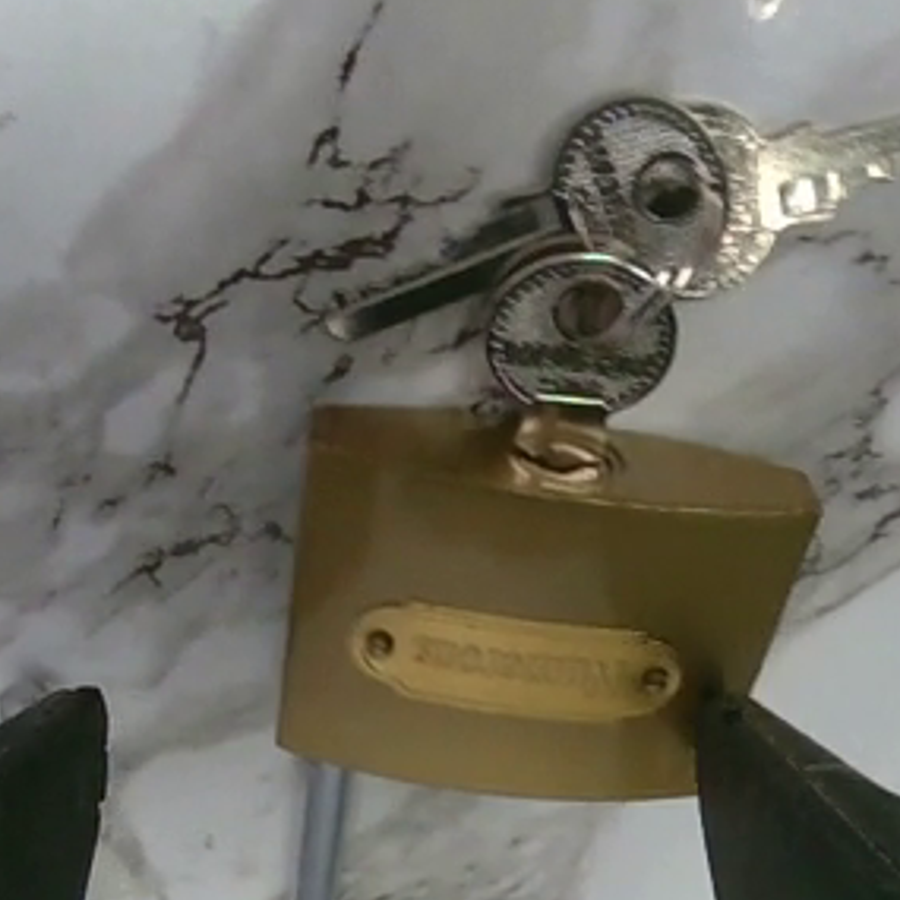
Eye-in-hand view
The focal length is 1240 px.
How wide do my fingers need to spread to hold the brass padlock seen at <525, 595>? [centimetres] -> 5.6 cm
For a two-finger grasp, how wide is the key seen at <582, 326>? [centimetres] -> 1.9 cm
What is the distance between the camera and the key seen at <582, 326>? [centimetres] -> 13.0 cm
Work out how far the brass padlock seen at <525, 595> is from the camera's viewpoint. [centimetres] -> 13.9 cm
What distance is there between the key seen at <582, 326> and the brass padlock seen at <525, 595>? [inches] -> 1.2 in
